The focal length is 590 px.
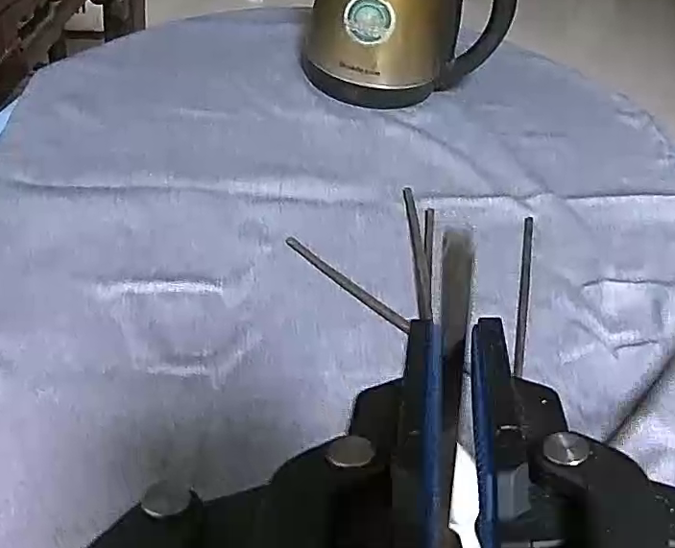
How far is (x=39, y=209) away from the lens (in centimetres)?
45.1

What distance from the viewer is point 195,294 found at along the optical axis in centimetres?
42.2

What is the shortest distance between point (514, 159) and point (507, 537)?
551mm

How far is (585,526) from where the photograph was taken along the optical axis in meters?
0.066

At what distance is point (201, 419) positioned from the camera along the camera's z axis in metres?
0.359

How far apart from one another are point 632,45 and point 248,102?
2453 mm

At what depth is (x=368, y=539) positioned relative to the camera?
74mm

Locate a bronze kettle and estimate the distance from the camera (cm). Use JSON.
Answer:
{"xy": [396, 4], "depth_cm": 52.8}

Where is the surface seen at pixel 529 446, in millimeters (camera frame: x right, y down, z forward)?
(28, 27, 83)

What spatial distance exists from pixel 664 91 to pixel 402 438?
2521 mm

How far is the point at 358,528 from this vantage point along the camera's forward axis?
2.98 inches

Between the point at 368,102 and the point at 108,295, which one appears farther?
the point at 368,102

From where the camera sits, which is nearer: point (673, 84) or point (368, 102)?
point (368, 102)

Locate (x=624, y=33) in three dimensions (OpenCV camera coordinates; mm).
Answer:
(1376, -1155, 2437)

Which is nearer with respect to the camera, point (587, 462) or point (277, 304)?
point (587, 462)

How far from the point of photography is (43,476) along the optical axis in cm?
31.5

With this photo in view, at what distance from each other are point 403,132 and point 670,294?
1.006 feet

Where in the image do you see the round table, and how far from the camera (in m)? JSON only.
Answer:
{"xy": [111, 196], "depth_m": 0.473}

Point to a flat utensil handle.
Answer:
[457, 269]

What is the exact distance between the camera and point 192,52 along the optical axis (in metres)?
0.641
